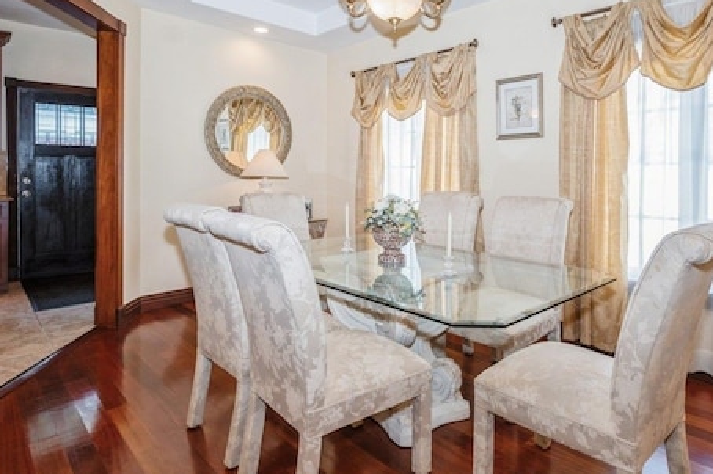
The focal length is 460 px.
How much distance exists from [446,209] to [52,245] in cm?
453

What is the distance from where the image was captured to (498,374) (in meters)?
1.61

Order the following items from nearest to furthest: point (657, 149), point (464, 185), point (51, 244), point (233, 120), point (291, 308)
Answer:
1. point (291, 308)
2. point (657, 149)
3. point (464, 185)
4. point (233, 120)
5. point (51, 244)

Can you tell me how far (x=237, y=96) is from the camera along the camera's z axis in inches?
174

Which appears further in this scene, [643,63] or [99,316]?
[99,316]

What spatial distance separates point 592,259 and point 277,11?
11.1ft

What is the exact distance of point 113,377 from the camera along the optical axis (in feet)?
9.23

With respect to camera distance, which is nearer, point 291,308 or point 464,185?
point 291,308

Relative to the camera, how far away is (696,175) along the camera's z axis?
245 centimetres

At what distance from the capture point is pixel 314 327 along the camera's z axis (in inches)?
56.3

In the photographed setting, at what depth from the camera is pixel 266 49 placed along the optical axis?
4.57 m

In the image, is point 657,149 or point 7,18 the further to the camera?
point 7,18

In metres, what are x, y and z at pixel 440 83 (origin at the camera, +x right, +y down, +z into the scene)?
(0.70, -1.27, 3.65)

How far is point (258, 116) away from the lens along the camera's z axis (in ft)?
15.0

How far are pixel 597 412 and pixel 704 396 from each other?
1578mm

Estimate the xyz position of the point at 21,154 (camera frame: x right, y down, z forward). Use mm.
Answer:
(-3464, -875, 4967)

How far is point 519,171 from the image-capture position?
129 inches

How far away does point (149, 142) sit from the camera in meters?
3.98

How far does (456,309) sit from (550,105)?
83.0 inches

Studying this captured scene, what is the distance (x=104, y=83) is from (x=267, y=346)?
116 inches

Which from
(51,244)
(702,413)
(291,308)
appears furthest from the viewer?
(51,244)

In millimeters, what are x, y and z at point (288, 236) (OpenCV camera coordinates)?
(-198, -6, 1374)

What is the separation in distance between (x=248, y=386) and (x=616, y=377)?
1338 millimetres
